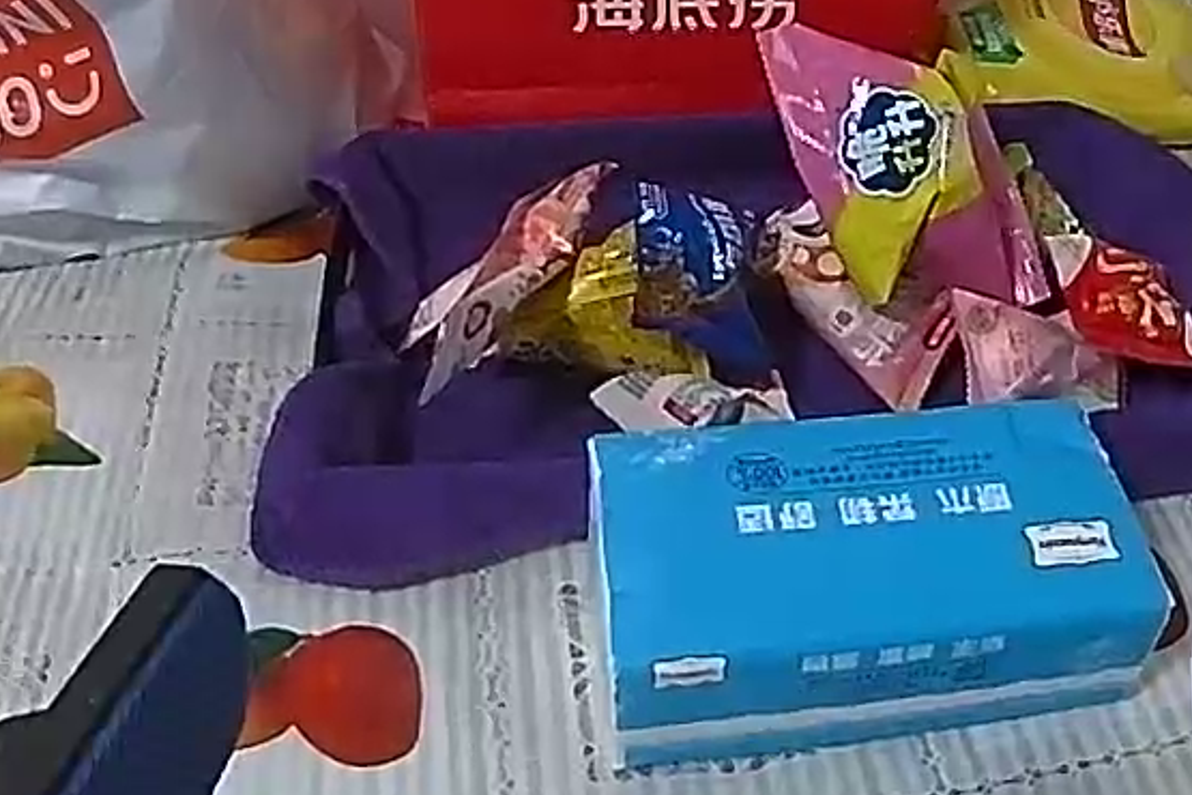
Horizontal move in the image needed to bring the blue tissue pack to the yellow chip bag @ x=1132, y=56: right.
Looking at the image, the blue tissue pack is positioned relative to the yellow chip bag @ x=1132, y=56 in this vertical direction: down.
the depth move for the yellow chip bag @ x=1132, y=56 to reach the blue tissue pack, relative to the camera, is closer
